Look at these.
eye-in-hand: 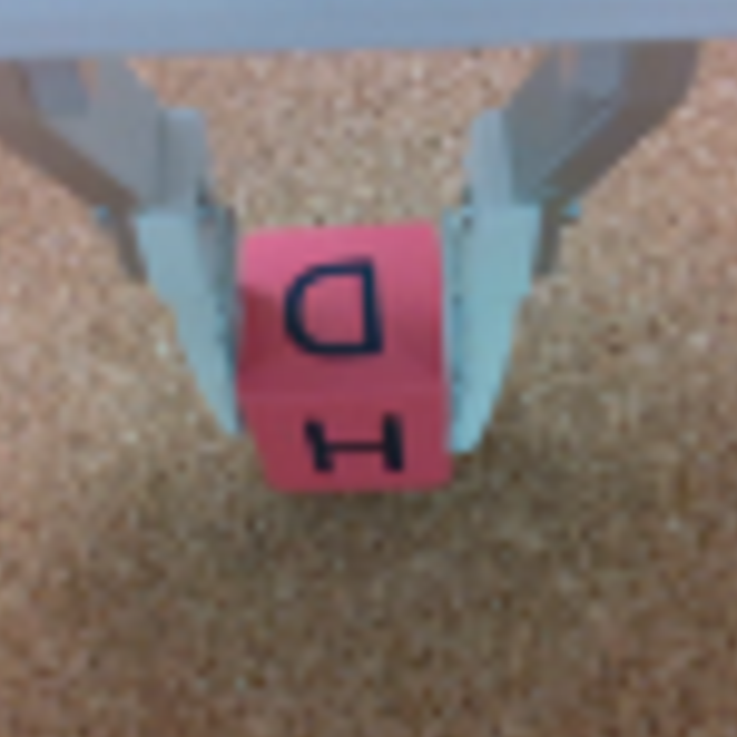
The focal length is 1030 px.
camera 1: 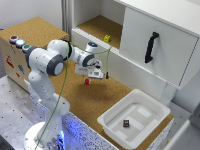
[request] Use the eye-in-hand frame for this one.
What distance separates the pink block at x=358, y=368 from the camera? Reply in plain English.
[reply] Close to 164 millimetres.
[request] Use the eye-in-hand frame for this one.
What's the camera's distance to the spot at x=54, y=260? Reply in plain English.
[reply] Roughly 232 millimetres.
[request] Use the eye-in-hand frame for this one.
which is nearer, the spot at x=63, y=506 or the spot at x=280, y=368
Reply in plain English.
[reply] The spot at x=280, y=368 sits closer.
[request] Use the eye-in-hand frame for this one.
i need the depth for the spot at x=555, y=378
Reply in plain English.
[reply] The depth is 203 millimetres.
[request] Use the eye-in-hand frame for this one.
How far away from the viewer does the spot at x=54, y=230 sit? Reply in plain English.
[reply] It's 236 millimetres away.
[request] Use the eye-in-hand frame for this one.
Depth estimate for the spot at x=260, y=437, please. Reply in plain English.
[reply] 179 millimetres, roughly.
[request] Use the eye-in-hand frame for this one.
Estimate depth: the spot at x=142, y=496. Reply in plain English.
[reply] That's 199 millimetres.
